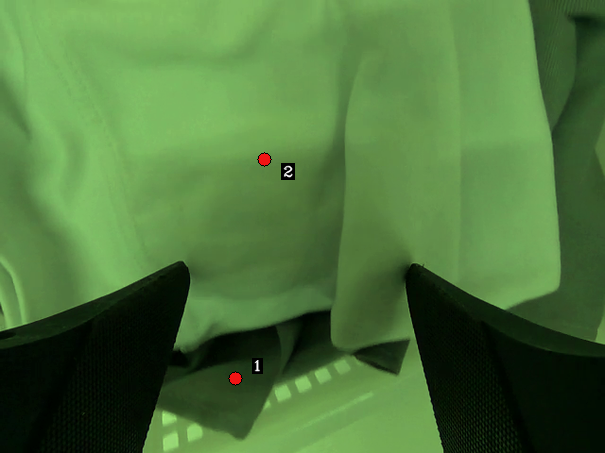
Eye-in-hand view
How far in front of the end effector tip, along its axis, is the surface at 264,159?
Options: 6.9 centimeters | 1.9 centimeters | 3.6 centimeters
3.6 centimeters
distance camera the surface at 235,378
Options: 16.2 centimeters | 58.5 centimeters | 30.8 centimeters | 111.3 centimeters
16.2 centimeters
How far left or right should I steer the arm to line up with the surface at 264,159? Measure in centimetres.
left: 1.3 centimeters
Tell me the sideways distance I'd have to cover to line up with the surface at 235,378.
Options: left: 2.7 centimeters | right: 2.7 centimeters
left: 2.7 centimeters
